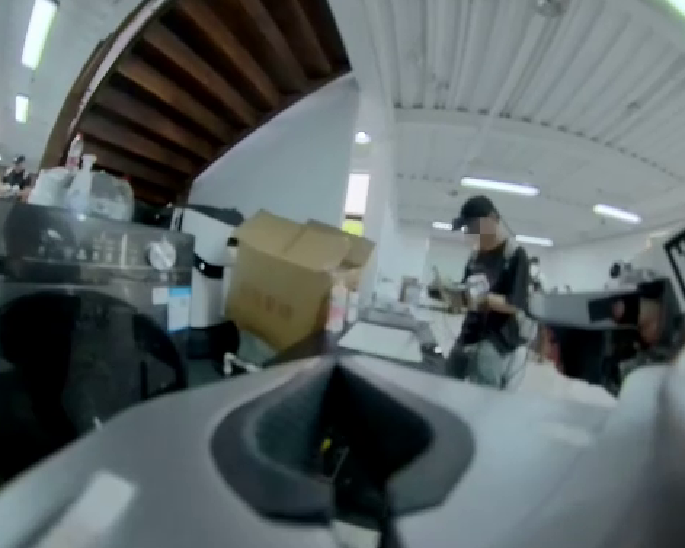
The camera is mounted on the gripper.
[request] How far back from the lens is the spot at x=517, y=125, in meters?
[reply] 1.64 m.
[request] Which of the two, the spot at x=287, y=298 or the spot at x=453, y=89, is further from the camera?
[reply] The spot at x=453, y=89.
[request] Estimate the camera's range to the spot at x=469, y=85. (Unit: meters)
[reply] 1.41 m.
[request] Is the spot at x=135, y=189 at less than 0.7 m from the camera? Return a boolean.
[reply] False
